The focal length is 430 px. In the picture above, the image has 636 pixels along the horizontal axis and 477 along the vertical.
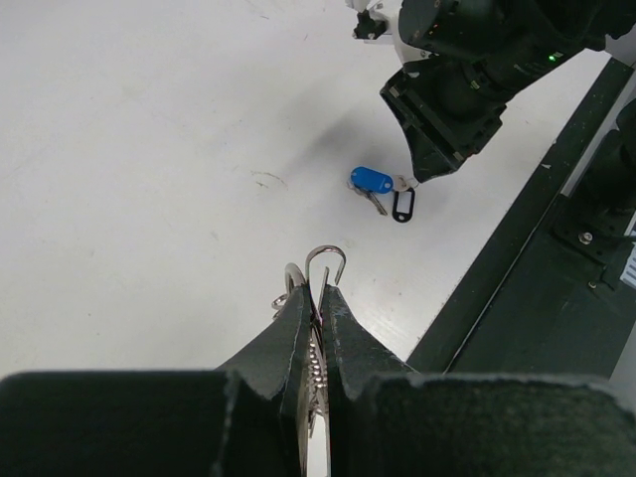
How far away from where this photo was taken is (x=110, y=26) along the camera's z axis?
0.571 meters

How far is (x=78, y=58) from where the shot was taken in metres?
0.543

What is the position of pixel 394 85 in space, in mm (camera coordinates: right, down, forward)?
(64, -129, 364)

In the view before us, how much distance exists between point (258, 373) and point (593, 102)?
0.662m

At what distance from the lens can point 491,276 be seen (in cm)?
45.0

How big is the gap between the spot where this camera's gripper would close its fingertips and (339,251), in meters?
0.296

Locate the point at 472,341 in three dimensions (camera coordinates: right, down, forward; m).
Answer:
(0.152, 0.101, 0.419)

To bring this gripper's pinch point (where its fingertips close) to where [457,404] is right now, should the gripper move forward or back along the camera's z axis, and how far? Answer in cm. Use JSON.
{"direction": "back", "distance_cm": 11.7}

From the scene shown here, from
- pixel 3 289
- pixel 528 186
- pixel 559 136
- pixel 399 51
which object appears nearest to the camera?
pixel 399 51

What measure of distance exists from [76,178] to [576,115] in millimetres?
617

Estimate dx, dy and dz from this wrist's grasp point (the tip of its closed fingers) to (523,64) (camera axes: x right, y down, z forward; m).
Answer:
(0.143, -0.142, 0.150)

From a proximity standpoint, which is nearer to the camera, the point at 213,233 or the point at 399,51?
the point at 399,51

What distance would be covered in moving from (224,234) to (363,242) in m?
0.145

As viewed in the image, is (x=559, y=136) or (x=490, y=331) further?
(x=559, y=136)

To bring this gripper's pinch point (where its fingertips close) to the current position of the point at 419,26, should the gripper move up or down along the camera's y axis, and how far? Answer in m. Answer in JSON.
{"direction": "up", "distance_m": 0.161}

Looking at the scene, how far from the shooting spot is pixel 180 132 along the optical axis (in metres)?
0.502

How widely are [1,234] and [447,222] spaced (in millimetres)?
462

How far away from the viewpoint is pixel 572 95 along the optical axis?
570mm

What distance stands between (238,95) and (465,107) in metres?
0.291

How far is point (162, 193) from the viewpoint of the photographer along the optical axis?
0.466m

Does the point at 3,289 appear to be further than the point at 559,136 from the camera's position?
No

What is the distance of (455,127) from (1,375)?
1.471ft

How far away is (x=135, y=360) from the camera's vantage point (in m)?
0.388

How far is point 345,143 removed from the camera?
51.1cm

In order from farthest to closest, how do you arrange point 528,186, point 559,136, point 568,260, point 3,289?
point 559,136
point 528,186
point 568,260
point 3,289

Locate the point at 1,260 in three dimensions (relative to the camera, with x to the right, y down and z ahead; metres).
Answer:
(-0.308, 0.022, 0.421)

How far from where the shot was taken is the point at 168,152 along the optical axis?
489 millimetres
